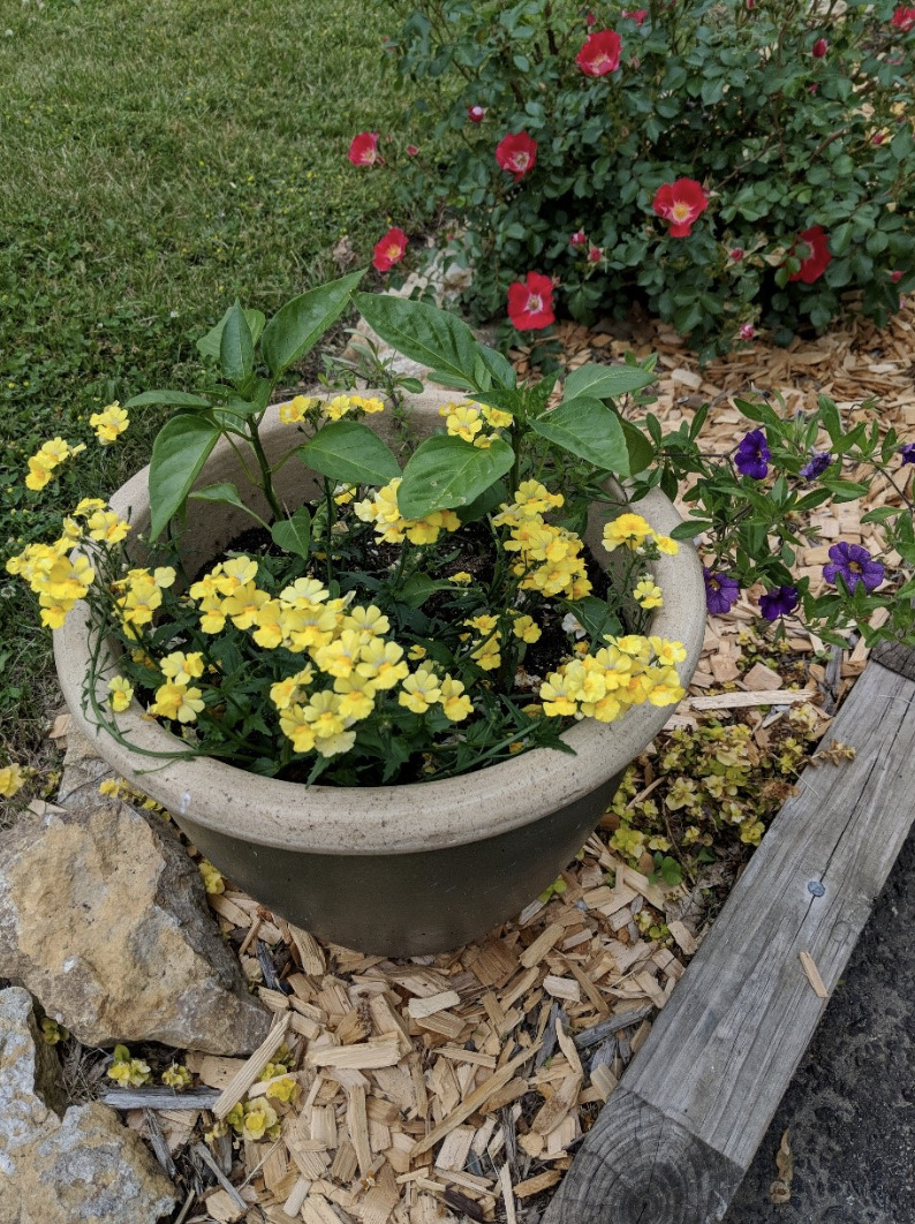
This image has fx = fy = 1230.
- the green leaf near [425, 335] distance from viewpoint: 81.4 cm
- the pot rim near [392, 803] distance from viewpoint: 73.1 cm
- the green leaf near [425, 335] span: 10.2 cm
- the pot rim near [392, 803] width, estimated: 33.2 cm
